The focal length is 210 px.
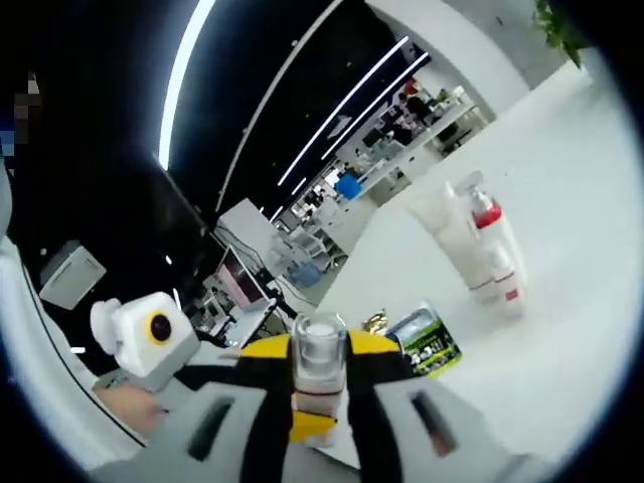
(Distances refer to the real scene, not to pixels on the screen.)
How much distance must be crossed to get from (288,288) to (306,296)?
4.439 ft

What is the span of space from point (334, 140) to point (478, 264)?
577.6 cm

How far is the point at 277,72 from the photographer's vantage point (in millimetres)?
2095

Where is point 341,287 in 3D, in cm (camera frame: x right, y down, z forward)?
(7.4, 16.4, 71.5)

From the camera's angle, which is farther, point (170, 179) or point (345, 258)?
point (345, 258)

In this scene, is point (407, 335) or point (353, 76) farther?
point (353, 76)

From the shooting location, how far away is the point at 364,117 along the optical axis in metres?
5.036

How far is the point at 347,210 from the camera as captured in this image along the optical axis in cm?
291.0

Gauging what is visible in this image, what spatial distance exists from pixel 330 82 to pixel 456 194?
406.4 centimetres

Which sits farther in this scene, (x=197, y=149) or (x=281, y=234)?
(x=281, y=234)

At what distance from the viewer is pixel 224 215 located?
461.3 centimetres

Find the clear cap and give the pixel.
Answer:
(319, 347)

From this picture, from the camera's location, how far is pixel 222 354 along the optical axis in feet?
0.496

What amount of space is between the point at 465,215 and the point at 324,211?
314.0cm

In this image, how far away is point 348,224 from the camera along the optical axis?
9.888 feet

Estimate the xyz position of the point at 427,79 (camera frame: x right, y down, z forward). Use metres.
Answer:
(2.917, -4.372, 3.942)

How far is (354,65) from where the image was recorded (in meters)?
2.920

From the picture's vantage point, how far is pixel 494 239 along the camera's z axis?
0.167 meters
